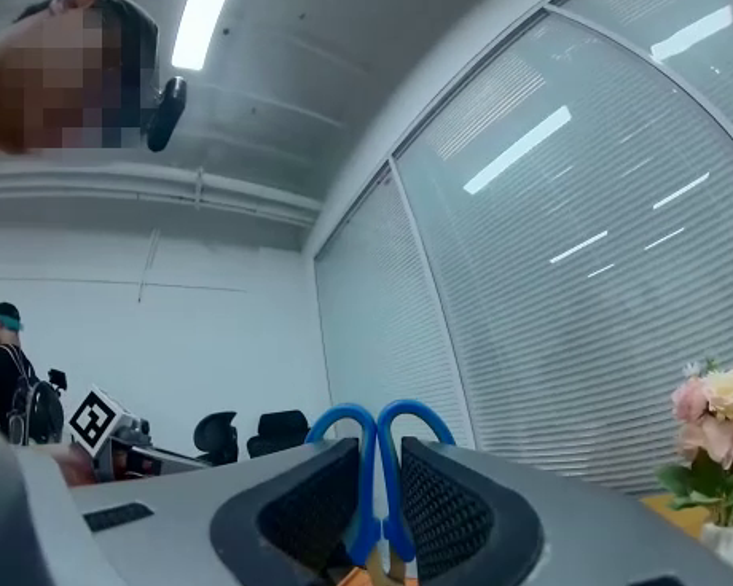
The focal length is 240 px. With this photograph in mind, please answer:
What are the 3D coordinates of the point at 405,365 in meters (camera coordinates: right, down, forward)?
(0.179, 0.331, 1.057)

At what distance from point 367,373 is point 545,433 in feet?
3.04

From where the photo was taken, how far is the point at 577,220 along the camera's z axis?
0.53 m

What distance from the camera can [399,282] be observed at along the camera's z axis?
1.16m

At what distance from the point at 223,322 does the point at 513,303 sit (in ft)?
6.00

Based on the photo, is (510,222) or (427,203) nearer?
(510,222)

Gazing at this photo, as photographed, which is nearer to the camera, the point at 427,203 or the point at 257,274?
the point at 427,203

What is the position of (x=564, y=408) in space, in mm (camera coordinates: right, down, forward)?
(547, 306, 494)

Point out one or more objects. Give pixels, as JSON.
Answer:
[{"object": "scissors", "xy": [368, 500]}]

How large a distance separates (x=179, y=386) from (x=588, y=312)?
209.6 centimetres

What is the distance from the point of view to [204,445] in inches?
31.72

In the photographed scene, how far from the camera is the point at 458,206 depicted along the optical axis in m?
0.90

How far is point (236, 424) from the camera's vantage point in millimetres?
1394

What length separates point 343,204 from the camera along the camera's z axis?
1682 mm

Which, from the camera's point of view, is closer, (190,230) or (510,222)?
(510,222)

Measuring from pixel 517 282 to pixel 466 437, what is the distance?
577 millimetres

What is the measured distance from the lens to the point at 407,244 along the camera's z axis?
1.14m

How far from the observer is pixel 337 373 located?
5.117 feet
